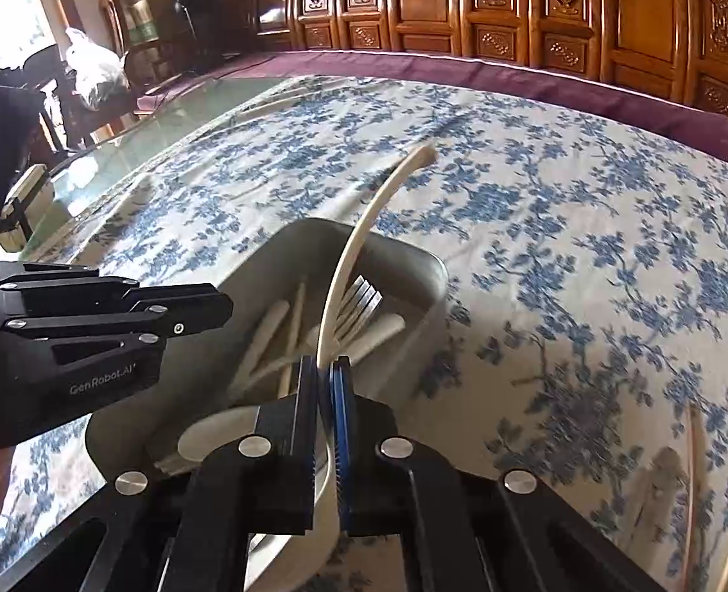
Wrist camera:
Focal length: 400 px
Point (502, 492) has a depth from the camera of 6.9 centimetres.
Of point (560, 476) and point (508, 533), the one with the larger depth is point (560, 476).
From the lens, point (394, 449) is about 8.2 centimetres away.
From the viewpoint of this photo, point (506, 272) is 28.2 centimetres away.
